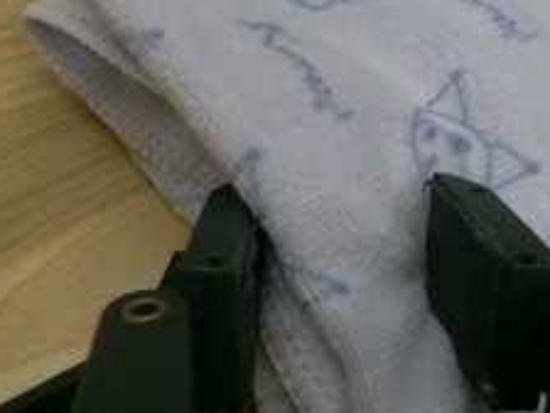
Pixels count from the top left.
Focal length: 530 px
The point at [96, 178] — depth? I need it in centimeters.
Roughly 12 centimeters.

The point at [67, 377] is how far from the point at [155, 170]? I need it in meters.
Roughly 0.05 meters.

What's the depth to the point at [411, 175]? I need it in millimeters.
Roughly 92 millimeters.

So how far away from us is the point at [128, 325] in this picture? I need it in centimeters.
Roughly 6 centimeters.

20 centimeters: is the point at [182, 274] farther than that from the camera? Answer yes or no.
No.

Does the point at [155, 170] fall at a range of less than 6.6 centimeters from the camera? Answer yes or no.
No.

